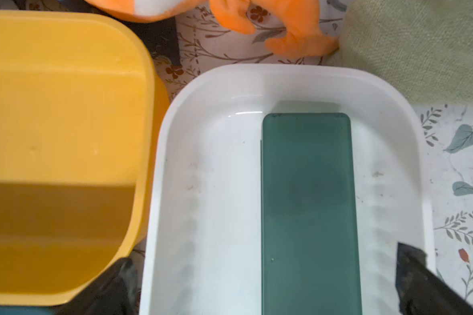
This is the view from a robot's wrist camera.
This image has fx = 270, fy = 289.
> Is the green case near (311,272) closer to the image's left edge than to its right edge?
no
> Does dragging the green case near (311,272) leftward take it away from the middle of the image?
no
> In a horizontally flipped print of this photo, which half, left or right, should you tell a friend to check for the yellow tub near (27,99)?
right
